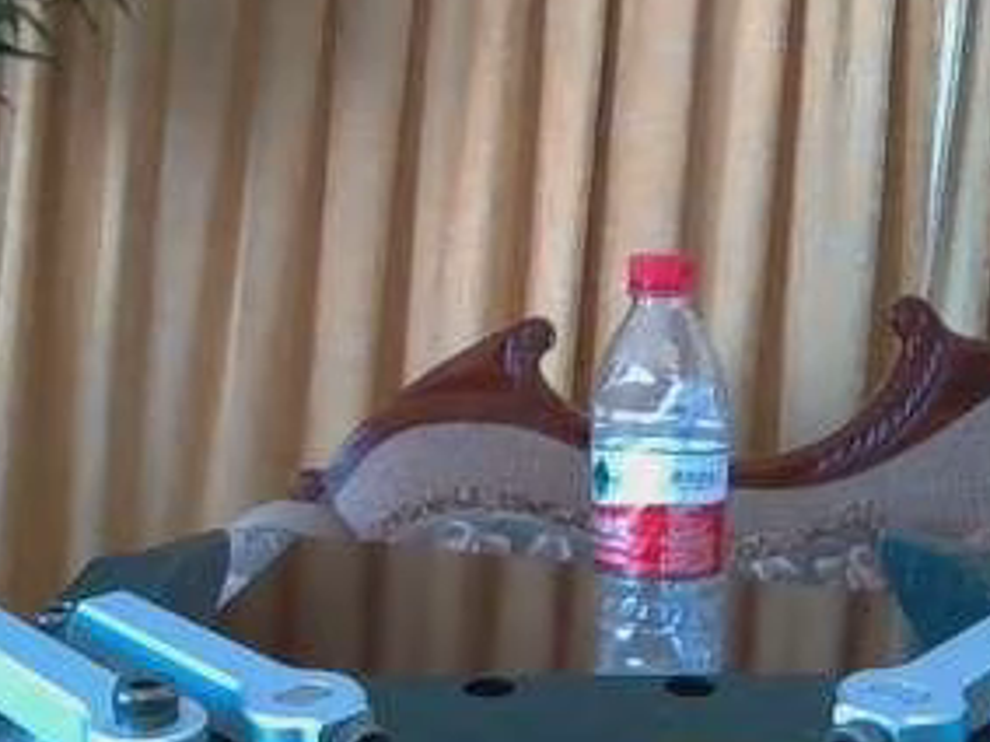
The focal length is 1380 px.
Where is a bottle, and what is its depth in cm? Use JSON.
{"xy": [659, 404], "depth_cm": 63.6}
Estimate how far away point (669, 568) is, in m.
0.625
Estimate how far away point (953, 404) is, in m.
2.043
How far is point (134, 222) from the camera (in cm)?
265.4
